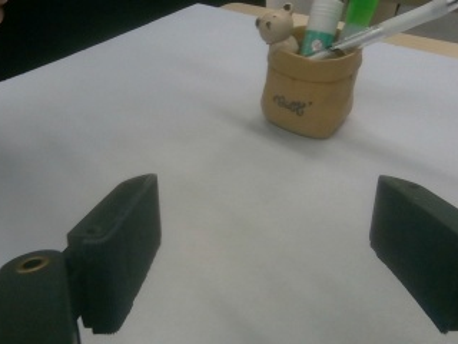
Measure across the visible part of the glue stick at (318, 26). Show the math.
True size ≈ 2.4 cm
Endpoints: (308, 24), (335, 31)
Apparent size = √((335 - 308)² + (31 - 24)²) = 28 px
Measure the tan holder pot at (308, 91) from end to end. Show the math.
True size ≈ 7.6 cm
Endpoints: (267, 82), (353, 97)
Apparent size = √((353 - 267)² + (97 - 82)²) = 87 px
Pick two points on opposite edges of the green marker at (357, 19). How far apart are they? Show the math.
True size ≈ 1.7 cm
Endpoints: (346, 16), (368, 22)
Apparent size = √((368 - 346)² + (22 - 16)²) = 23 px
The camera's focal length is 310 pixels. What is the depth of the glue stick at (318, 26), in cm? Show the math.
Distance from the camera = focal length · true size / apparent size = 310 · 2.4 / 28 = 26.6 cm
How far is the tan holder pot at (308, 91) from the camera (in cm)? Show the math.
Distance from the camera = focal length · true size / apparent size = 310 · 7.6 / 87 = 27.1 cm
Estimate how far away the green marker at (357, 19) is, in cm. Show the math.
Distance from the camera = focal length · true size / apparent size = 310 · 1.7 / 23 = 22.9 cm
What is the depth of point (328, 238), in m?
0.21
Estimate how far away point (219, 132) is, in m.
0.31
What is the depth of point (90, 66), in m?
0.45
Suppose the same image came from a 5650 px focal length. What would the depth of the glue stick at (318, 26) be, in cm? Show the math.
Distance from the camera = focal length · true size / apparent size = 5650 · 2.4 / 28 = 484.3 cm
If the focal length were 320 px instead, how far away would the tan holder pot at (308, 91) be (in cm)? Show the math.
Distance from the camera = focal length · true size / apparent size = 320 · 7.6 / 87 = 28.0 cm
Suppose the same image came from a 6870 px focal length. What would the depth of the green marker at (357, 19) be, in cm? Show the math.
Distance from the camera = focal length · true size / apparent size = 6870 · 1.7 / 23 = 507.8 cm
